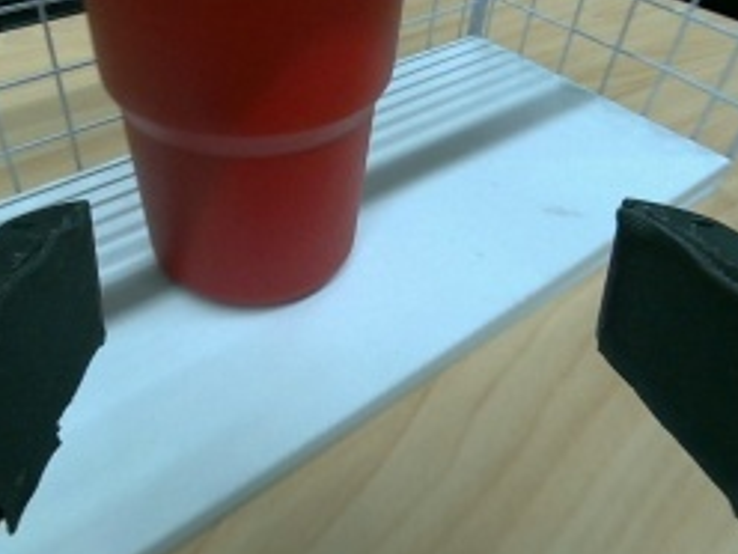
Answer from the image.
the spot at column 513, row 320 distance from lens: 0.235 metres
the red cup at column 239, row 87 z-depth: 0.150 metres
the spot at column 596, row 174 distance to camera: 0.292 metres
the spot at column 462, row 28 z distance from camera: 0.406 metres
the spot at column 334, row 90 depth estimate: 0.161 metres
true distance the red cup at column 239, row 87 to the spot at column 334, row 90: 0.025 metres
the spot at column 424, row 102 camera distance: 0.323 metres
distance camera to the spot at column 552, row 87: 0.346 metres
